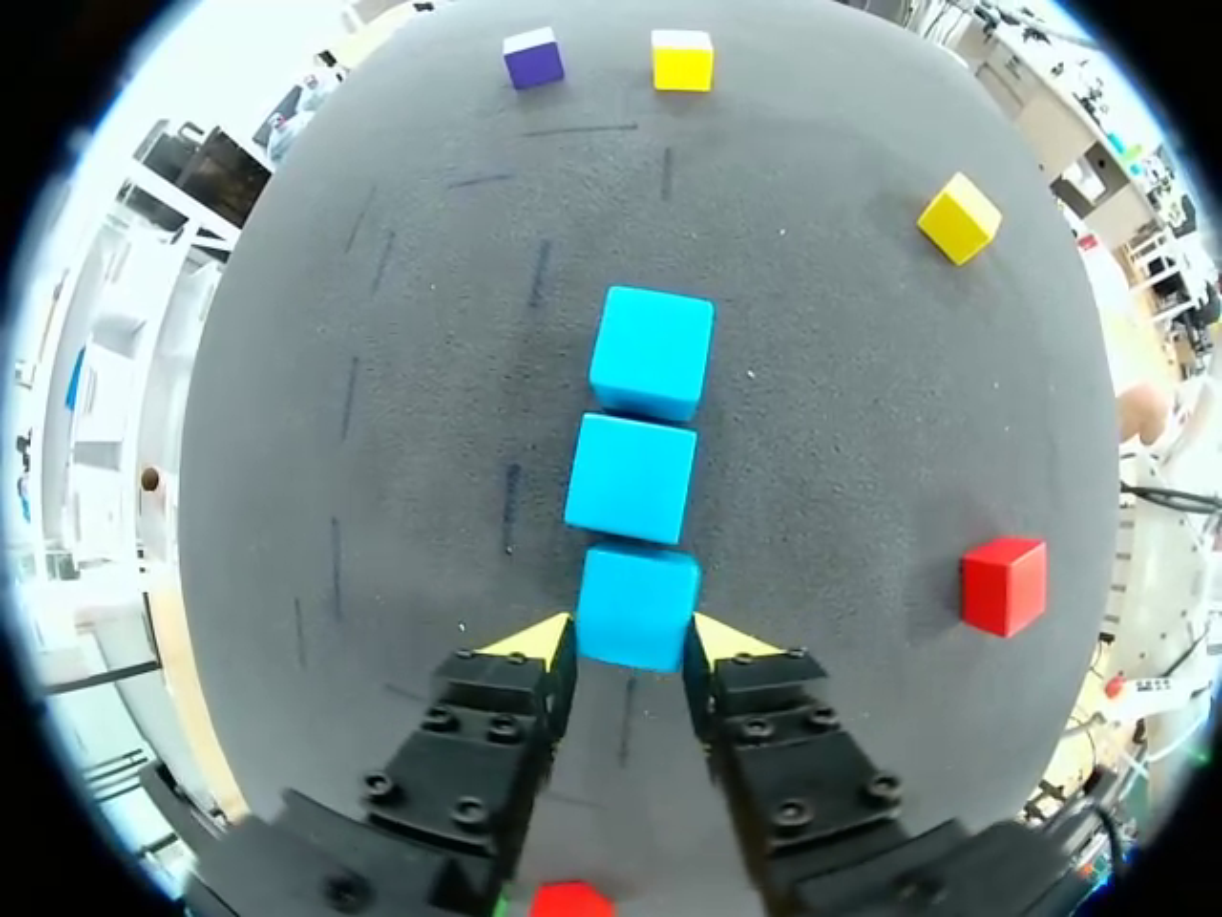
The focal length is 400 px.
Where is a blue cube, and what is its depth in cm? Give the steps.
Location: (655, 335)
Endpoints: (596, 345), (705, 363)
Apparent size = sqrt((705 - 596)**2 + (363 - 345)**2) = 110 px
Physical size ~ 3.0 cm
Distance from the camera = focal length * physical size / apparent size = 400 * 3.0 / 110 = 10.9 cm
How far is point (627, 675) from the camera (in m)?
0.127
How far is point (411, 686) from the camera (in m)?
0.131
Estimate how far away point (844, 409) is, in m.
0.128
